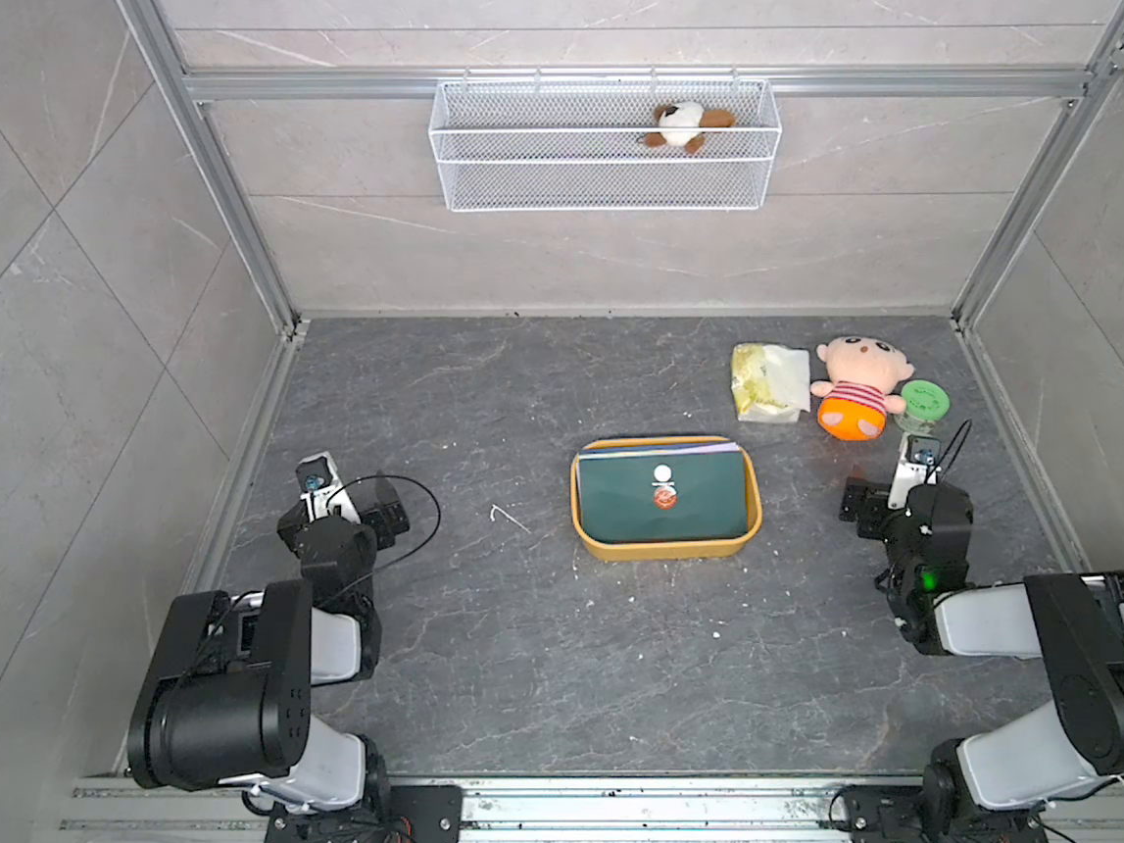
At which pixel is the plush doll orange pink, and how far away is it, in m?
(856, 399), 1.043 m
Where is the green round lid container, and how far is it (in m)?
(927, 403), 1.049 m
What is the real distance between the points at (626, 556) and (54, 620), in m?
0.639
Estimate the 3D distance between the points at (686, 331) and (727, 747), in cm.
63.6
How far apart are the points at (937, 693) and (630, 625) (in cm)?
36.6
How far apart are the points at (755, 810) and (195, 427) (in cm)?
87.3
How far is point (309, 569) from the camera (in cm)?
68.9
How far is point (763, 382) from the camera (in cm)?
108.5
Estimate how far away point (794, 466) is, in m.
1.043
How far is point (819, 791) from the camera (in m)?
0.792
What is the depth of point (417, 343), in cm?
119.7
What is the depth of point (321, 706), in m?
0.830
